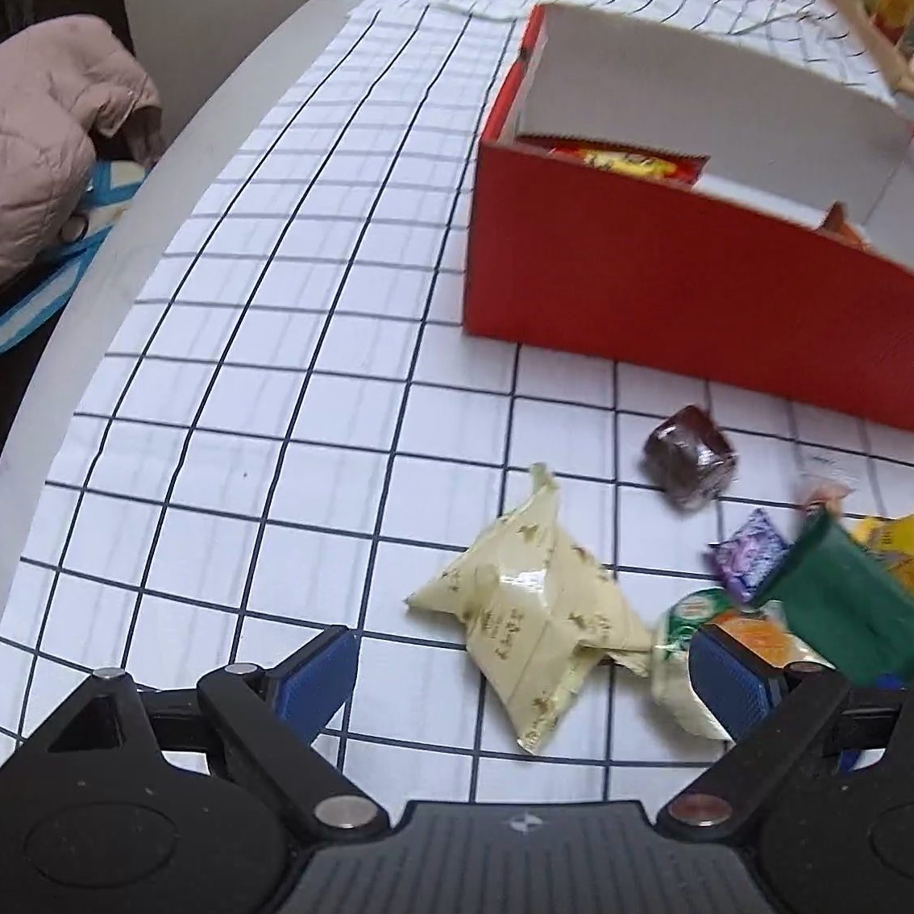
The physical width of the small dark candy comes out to 1.4 inches.
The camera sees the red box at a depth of 8.9 inches.
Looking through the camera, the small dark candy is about 9.4 inches away.
